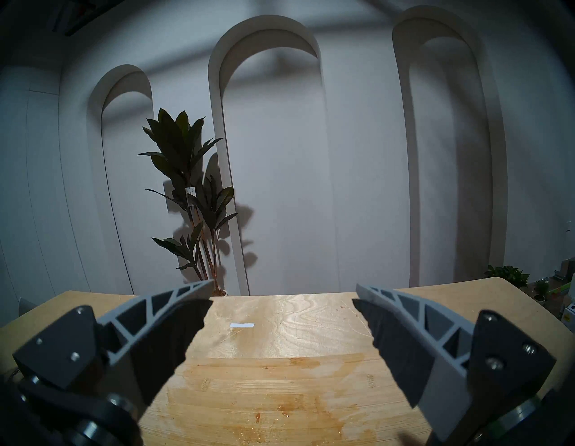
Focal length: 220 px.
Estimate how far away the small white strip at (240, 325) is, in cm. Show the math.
Real span ≈ 4.4 cm
Edges: (230, 325), (254, 325)
Apparent span = 254 - 230 = 24 px
Distance from the camera = focal length · real span / apparent span = 220 · 4.4 / 24 = 40.3 cm
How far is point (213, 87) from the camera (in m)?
1.518
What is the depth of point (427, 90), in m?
1.429
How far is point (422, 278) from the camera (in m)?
1.682
